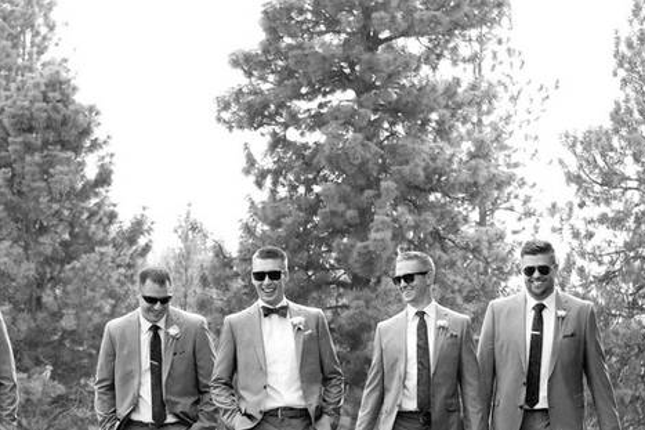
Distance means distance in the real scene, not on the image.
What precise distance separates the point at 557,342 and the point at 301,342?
82.6 inches

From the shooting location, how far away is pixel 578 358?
1131cm

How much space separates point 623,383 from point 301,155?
12719mm

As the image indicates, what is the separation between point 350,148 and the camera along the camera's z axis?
1316 inches

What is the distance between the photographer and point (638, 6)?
42.4 m

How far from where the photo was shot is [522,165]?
50.4 metres

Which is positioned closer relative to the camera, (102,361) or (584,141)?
(102,361)

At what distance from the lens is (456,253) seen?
35.2m

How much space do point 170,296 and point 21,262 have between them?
27.5 metres

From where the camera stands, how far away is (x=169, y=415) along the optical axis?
37.2 ft

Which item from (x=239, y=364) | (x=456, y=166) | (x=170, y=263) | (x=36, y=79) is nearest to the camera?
(x=239, y=364)

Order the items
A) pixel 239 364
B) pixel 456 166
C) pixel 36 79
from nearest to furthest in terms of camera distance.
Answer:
pixel 239 364, pixel 456 166, pixel 36 79

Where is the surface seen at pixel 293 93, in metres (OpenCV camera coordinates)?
(-0.73, -3.08, 35.39)

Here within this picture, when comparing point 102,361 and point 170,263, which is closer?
point 102,361

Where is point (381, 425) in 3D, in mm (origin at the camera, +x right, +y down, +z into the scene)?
(493, 1741, 11402)

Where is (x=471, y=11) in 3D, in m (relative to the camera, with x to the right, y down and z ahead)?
(3.81, -5.17, 35.57)

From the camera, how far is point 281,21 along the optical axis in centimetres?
3550

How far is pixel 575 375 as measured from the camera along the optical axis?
11.3 metres

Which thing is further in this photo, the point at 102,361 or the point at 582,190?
the point at 582,190

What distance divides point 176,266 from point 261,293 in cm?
5671

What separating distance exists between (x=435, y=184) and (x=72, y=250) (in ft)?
37.8

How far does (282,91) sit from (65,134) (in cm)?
840

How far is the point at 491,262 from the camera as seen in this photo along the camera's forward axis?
34.9 meters
